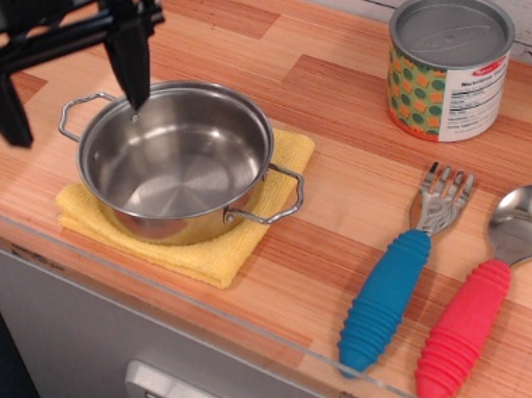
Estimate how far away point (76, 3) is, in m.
0.360
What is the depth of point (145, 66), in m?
0.389
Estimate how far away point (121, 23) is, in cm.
37.2
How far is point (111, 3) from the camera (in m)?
0.376
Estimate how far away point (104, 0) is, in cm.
39.0
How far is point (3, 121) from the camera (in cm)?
37.7
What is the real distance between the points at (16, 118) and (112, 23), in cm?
6.0
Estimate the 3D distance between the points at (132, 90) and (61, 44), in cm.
4.0
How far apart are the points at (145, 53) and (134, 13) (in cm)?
2.0
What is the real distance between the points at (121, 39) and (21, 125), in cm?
6.0
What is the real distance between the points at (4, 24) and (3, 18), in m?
0.004
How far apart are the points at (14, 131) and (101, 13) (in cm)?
6.6
